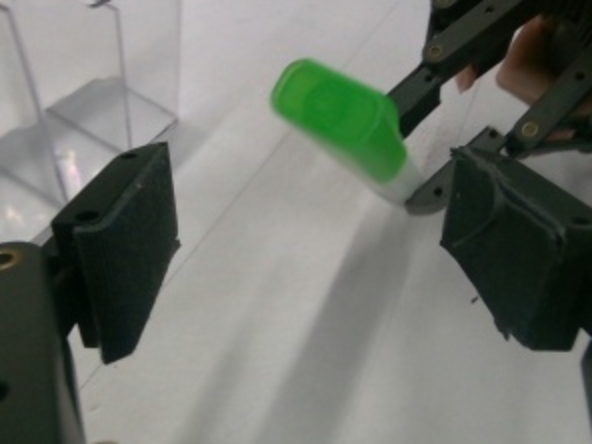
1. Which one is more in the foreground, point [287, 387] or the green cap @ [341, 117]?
Going with the green cap @ [341, 117].
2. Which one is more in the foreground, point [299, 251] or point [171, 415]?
Going with point [171, 415].
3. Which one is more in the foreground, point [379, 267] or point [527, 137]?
Going with point [527, 137].
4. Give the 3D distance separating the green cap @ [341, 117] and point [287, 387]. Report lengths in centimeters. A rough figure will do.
It comes to 12 cm.
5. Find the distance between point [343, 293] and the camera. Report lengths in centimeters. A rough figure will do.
20 cm.
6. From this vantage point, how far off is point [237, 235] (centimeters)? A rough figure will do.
That's 21 cm.
